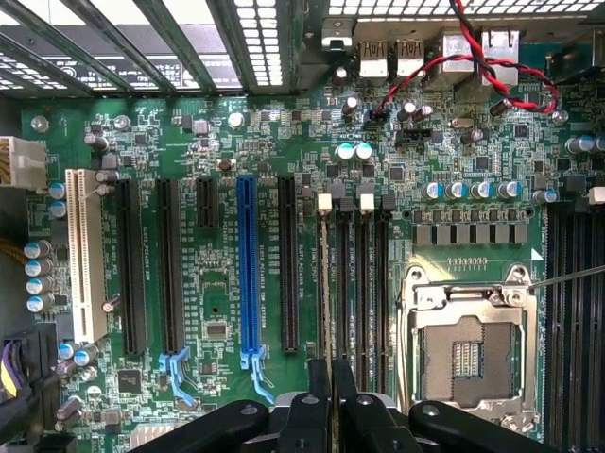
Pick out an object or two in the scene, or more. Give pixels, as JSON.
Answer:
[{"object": "ram", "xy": [327, 284]}]

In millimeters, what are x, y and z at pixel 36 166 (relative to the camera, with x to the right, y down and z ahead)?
(-131, -32, 182)

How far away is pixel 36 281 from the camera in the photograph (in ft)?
0.610

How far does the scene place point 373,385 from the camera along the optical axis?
200 millimetres

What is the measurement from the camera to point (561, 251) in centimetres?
19.8

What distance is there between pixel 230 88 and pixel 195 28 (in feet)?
0.129

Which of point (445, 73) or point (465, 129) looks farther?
point (465, 129)

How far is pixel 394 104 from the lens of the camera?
0.193 meters

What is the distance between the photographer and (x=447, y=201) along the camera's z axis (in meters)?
0.197

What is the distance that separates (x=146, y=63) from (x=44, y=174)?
86 millimetres

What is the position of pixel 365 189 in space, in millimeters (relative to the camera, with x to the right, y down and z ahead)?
(33, -22, 195)

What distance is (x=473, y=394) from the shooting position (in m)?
0.201

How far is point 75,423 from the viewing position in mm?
199

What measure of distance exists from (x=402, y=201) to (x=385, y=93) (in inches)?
2.23

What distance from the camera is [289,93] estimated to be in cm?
19.2

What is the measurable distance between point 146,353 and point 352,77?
181 millimetres

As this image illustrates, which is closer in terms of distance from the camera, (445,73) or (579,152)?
(445,73)

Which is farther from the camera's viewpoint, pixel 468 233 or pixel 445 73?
pixel 468 233
